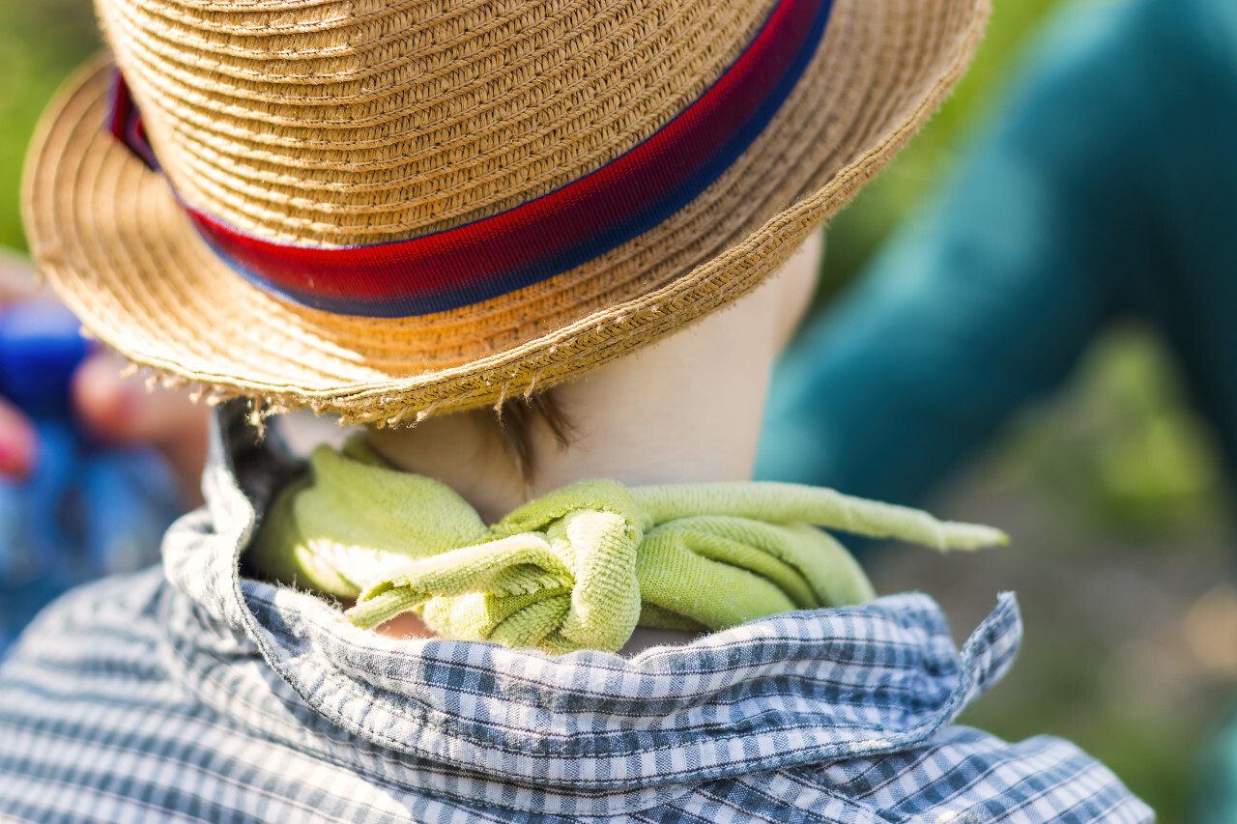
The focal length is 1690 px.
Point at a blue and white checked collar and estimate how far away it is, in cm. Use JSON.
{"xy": [539, 693], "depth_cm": 37.4}
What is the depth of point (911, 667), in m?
0.420
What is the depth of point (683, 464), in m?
0.418
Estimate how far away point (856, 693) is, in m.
0.406
